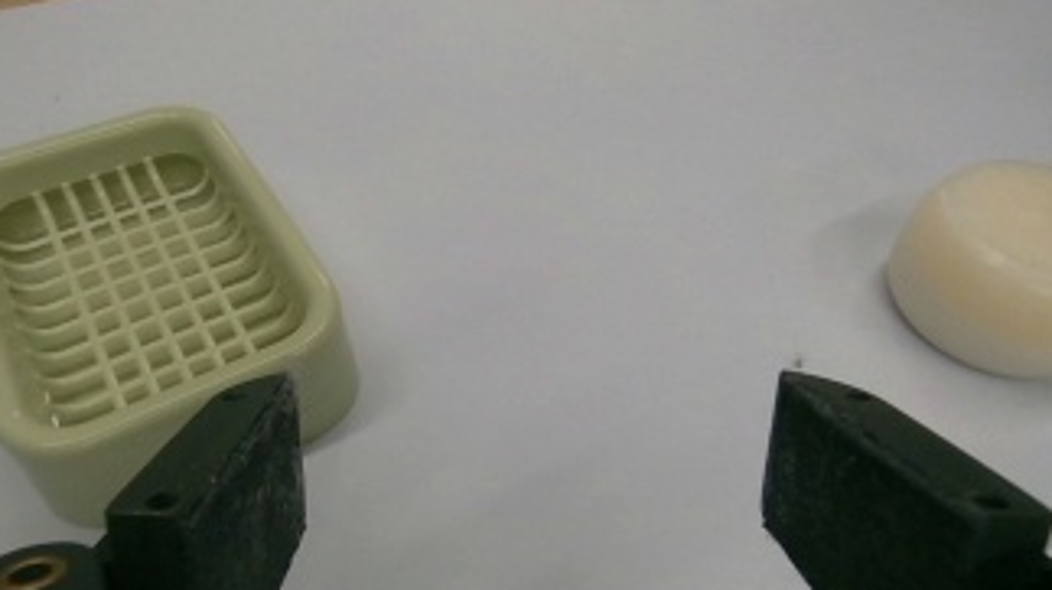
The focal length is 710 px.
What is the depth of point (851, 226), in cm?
25.0
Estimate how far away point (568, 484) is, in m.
0.184
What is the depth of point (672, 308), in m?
0.223
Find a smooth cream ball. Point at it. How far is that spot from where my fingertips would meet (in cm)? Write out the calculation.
Where the fingertips would meet: pixel (519, 425), depth ≈ 11.4 cm
Smooth cream ball: pixel (1017, 268), depth ≈ 19.1 cm
Ahead = object depth - fingertip depth = 19.1 - 11.4 = 7.7 cm
Right of the fingertips ≈ 14.2 cm
Down from the fingertips ≈ -3.7 cm
Straight-line distance = sqrt(ahead^2 + right^2 + down^2) = sqrt(7.7^2 + 14.2^2 + (-3.7)^2) = 16.6 cm
